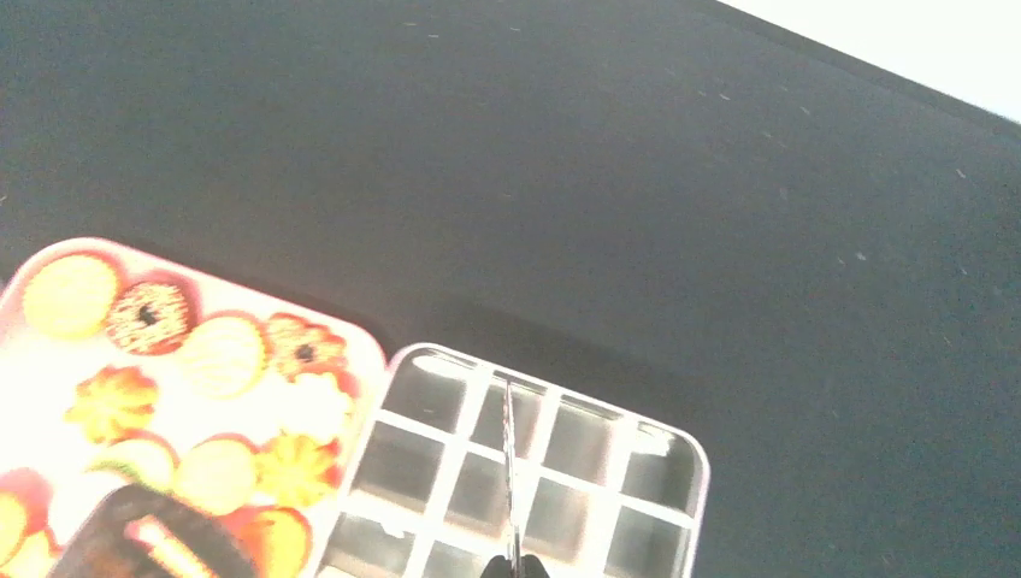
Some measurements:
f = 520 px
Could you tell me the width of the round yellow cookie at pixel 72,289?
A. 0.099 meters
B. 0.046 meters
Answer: B
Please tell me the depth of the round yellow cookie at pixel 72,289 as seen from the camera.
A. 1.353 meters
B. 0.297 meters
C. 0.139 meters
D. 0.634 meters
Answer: B
